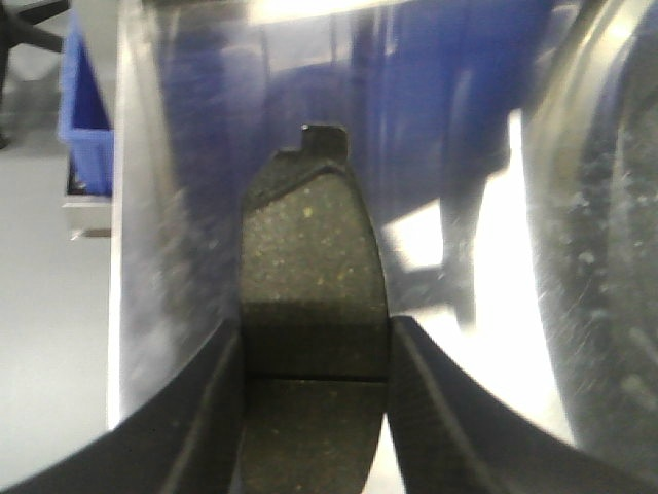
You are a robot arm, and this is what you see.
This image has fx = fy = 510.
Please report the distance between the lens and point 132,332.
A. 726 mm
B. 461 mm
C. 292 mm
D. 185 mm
C
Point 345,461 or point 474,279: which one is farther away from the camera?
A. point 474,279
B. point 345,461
A
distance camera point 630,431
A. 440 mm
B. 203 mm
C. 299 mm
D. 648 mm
C
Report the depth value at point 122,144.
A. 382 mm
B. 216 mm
A
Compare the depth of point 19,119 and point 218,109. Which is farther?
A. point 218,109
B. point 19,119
B
